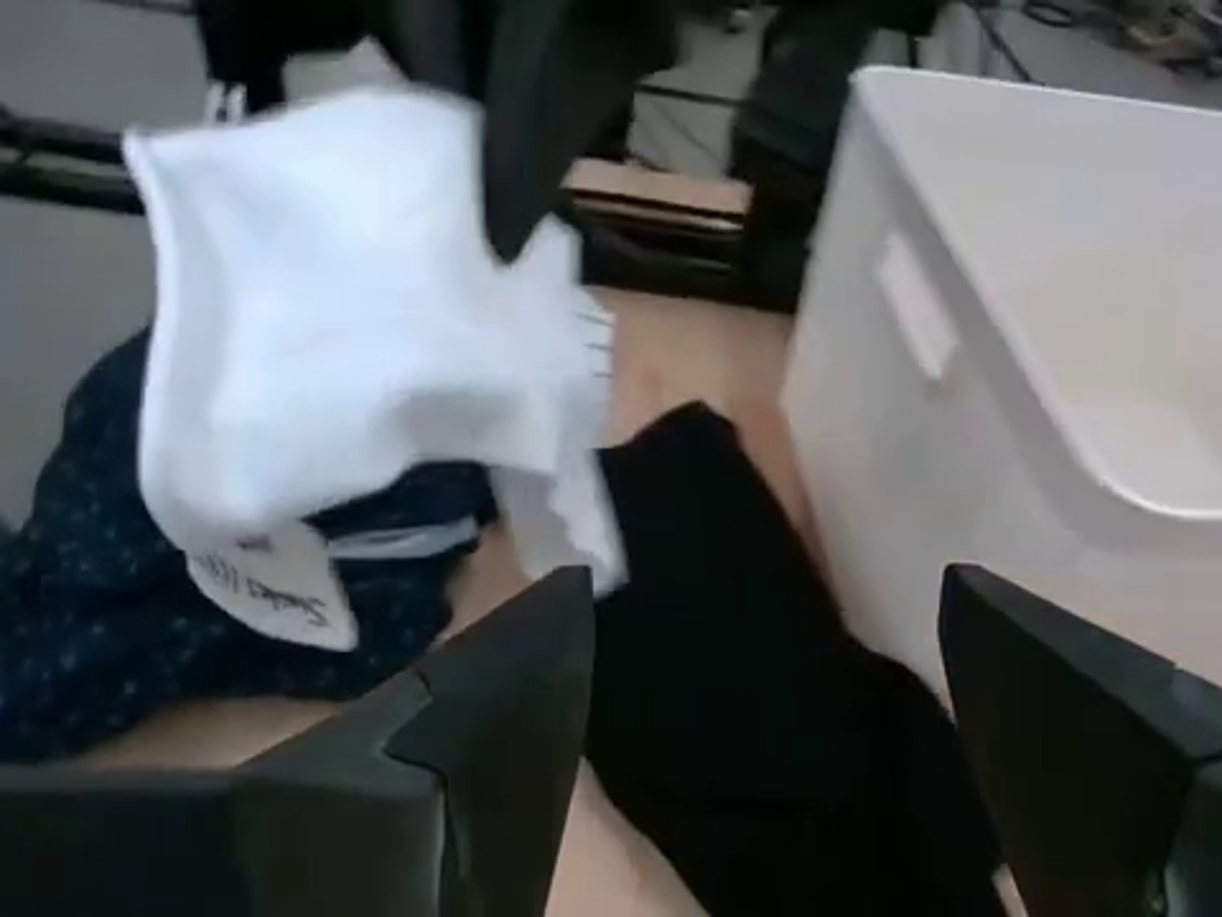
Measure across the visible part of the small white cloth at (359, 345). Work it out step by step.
True span ≈ 8.9 cm
Opposite edges: (150, 355), (600, 334)
Span in pixels = sqrt((600 - 150)^2 + (355 - 334)^2) = 450 px
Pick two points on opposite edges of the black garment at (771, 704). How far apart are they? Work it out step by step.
True span ≈ 12.4 cm
Opposite edges: (626, 814), (854, 643)
Span in pixels = sqrt((854 - 626)^2 + (814 - 643)^2) = 285 px
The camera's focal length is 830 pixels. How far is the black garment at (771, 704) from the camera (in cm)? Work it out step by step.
Distance = focal length * true span / span in pixels = 830 * 12.4 / 285 = 36.1 cm
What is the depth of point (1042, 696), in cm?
7.9
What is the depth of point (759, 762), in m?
0.343
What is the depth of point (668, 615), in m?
0.365
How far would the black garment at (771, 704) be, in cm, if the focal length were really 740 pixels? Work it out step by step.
Distance = focal length * true span / span in pixels = 740 * 12.4 / 285 = 32.2 cm
